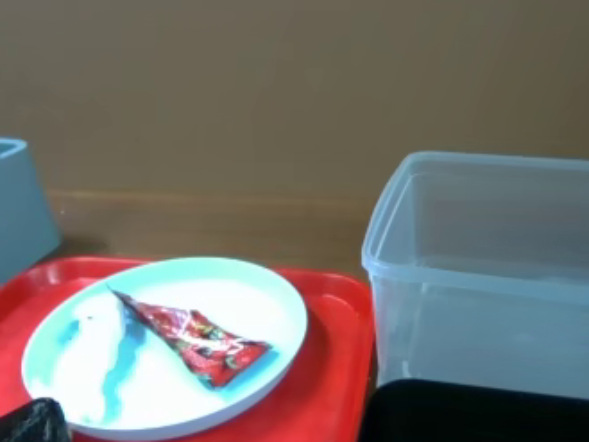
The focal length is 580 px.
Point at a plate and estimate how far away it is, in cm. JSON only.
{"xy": [97, 364], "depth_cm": 38.7}
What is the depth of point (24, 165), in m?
0.507
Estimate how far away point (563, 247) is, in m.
0.449
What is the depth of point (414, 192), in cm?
43.7
